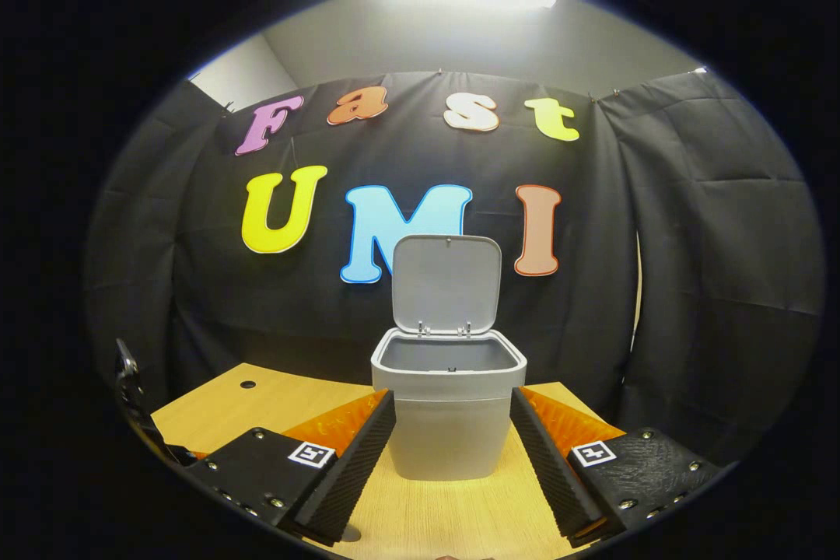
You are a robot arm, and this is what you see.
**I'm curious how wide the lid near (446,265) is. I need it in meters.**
0.190 meters

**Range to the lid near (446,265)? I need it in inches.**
16.7 inches

